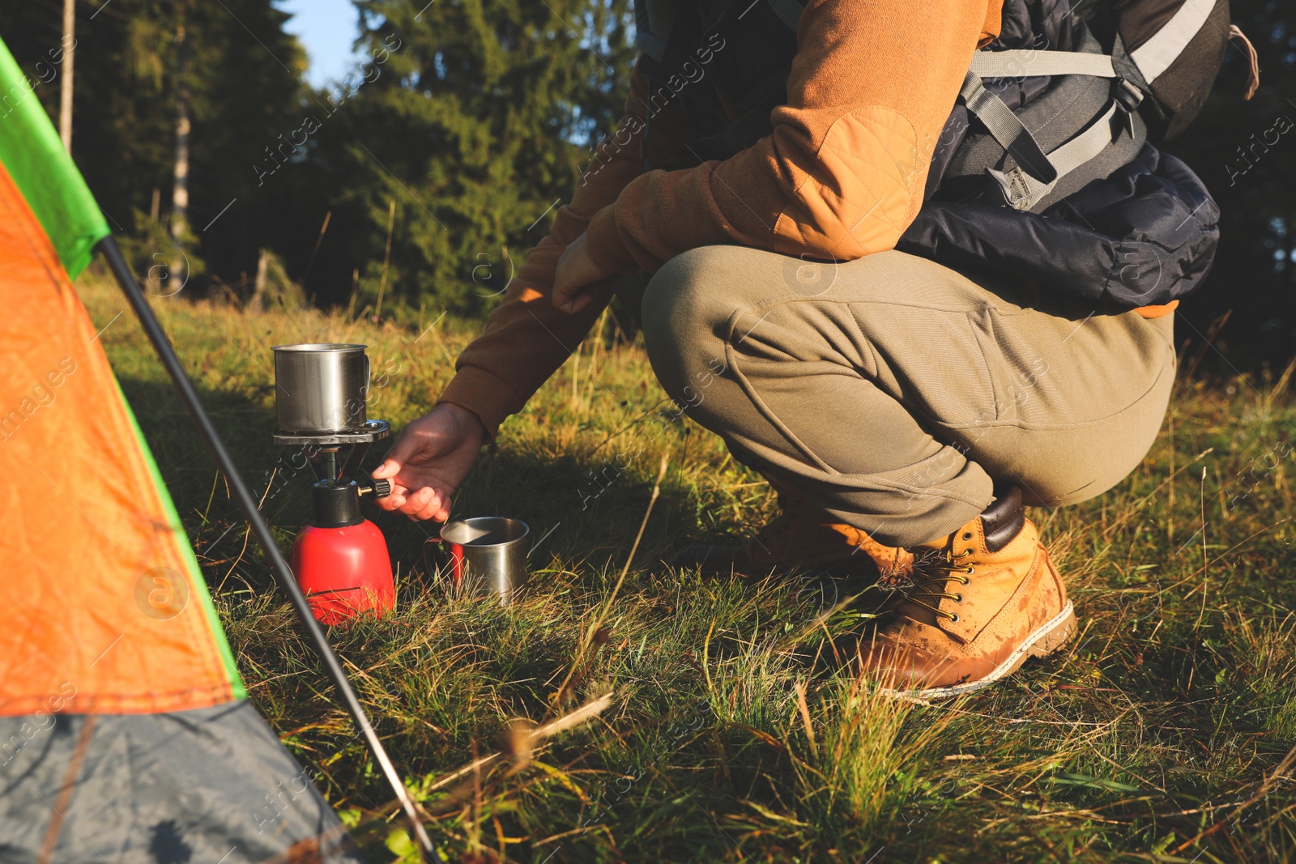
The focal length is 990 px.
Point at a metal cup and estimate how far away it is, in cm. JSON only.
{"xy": [483, 555], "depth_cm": 115.5}
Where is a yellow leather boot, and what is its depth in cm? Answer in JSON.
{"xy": [971, 609], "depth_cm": 108.8}
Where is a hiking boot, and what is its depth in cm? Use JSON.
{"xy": [796, 543], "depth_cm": 125.3}
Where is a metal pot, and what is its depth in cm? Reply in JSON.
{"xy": [321, 388], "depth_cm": 108.3}
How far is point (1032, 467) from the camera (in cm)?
109.7
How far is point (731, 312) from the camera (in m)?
0.996
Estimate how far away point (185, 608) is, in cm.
82.6
